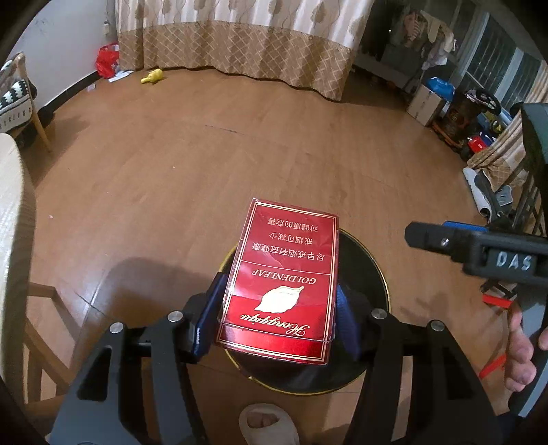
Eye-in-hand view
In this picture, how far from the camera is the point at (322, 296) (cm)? 9.7 centimeters
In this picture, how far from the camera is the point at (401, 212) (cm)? 74.3 centimeters
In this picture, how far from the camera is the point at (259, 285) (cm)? 10.1 centimeters
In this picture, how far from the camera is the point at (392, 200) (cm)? 77.0 centimeters
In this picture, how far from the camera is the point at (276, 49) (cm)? 101.3 centimeters
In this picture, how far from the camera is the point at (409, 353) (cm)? 5.9 centimeters
